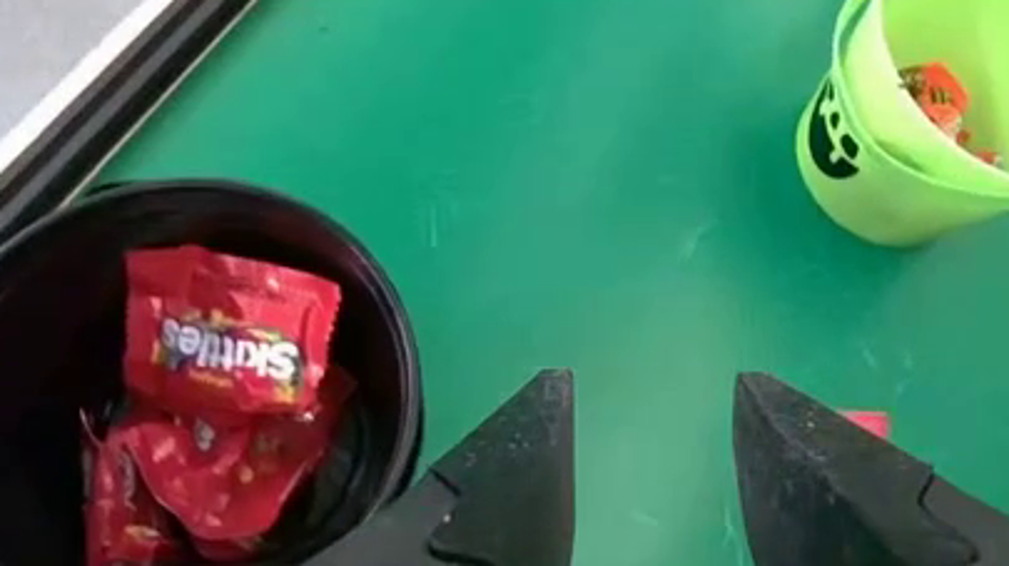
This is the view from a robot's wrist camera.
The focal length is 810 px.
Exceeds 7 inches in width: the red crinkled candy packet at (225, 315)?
Nope

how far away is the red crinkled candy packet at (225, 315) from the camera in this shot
About 12.1 inches

